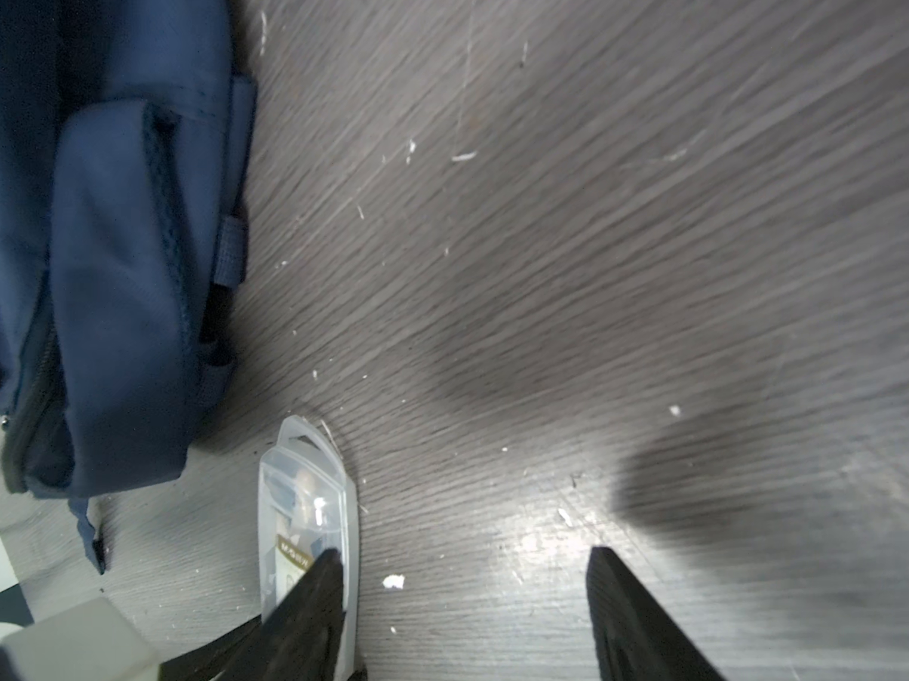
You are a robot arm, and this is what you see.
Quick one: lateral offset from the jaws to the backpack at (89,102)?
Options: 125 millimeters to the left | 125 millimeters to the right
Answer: 125 millimeters to the left
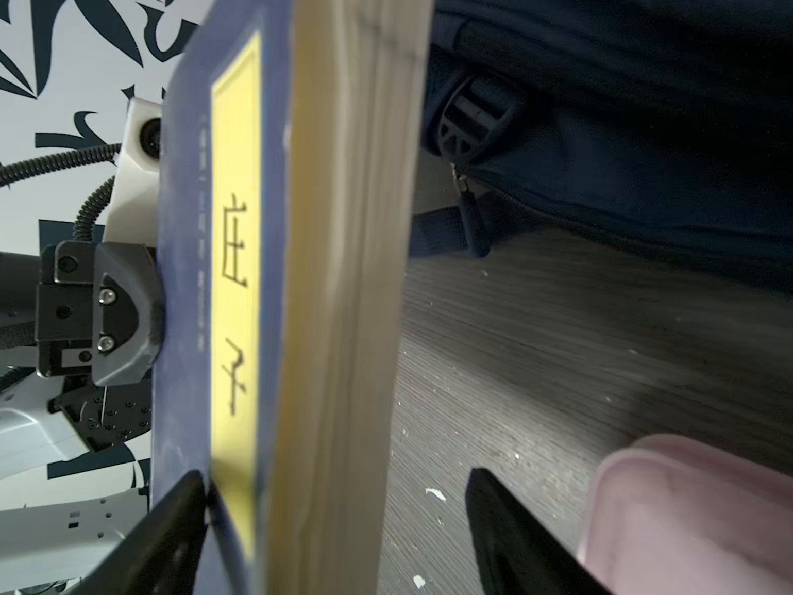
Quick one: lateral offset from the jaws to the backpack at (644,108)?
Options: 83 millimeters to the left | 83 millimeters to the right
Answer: 83 millimeters to the right
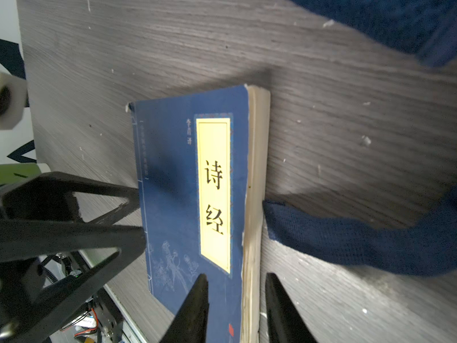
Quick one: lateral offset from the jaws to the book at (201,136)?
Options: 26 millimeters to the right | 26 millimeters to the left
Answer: 26 millimeters to the left
